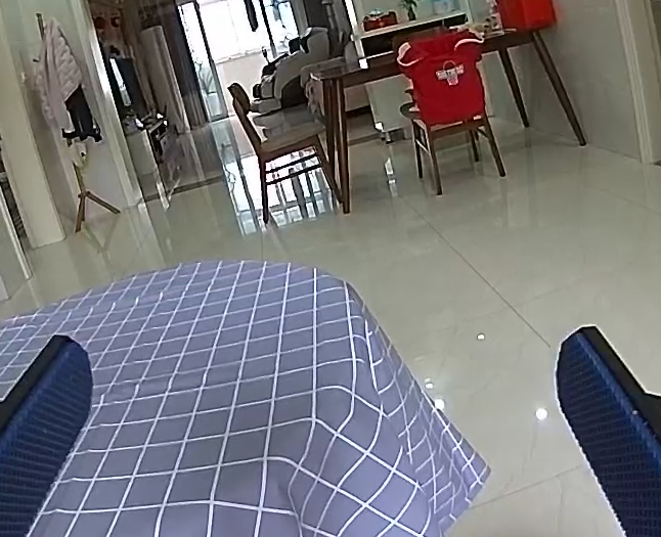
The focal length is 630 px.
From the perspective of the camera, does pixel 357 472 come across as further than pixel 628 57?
No

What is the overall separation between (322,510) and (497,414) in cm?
110.3

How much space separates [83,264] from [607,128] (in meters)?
3.110

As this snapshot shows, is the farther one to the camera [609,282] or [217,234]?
[217,234]

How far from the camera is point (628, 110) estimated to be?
278.0 centimetres

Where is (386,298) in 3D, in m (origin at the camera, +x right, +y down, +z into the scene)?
(0.198, 0.107, 2.261)

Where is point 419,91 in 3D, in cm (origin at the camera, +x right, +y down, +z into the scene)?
(44.2, -87.2, 303.1)

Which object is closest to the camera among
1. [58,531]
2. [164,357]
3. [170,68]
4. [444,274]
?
[58,531]

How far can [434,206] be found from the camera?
307.4cm

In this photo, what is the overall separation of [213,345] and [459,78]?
8.820 feet

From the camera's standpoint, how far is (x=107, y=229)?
4374 millimetres

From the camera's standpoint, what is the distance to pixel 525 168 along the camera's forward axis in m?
3.226

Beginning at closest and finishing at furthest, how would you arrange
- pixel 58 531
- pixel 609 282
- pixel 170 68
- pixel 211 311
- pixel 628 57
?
pixel 58 531
pixel 211 311
pixel 609 282
pixel 628 57
pixel 170 68

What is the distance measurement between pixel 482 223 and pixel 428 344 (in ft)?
3.136

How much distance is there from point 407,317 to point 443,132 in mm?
1616

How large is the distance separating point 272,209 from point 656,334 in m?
2.596

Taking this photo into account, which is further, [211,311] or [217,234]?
[217,234]

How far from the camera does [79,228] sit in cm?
467.9

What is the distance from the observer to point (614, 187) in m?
2.641

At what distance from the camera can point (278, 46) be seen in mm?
4996

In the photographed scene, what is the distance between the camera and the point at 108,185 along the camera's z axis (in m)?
4.770

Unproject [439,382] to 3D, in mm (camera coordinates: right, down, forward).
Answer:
(293, 313, 1690)

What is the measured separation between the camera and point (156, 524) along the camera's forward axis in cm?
38.5
